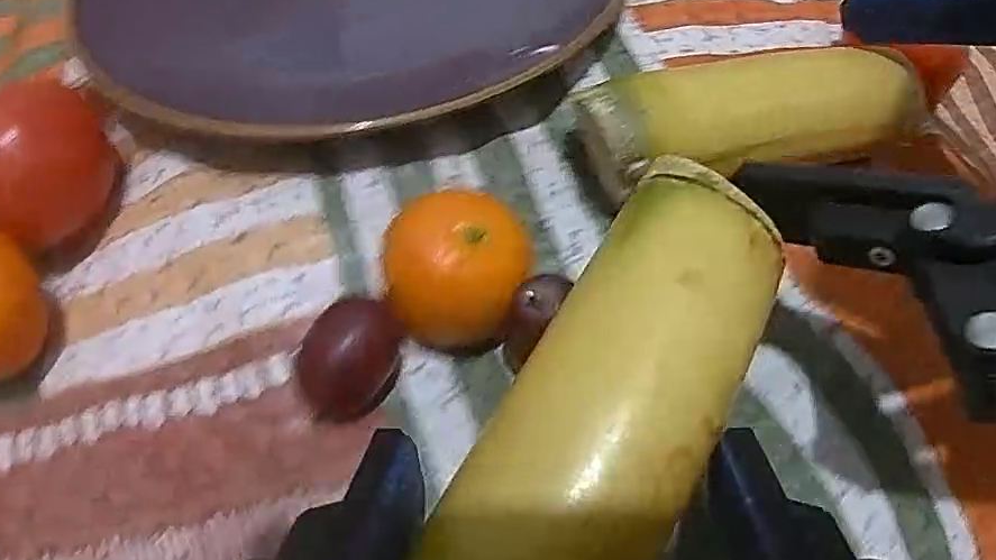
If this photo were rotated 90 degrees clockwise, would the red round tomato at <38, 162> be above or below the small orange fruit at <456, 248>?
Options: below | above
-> above
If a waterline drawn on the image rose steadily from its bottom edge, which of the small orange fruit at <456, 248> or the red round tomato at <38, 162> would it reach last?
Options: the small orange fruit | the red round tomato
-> the red round tomato
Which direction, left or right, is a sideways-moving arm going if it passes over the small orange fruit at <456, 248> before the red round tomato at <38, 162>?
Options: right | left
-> left
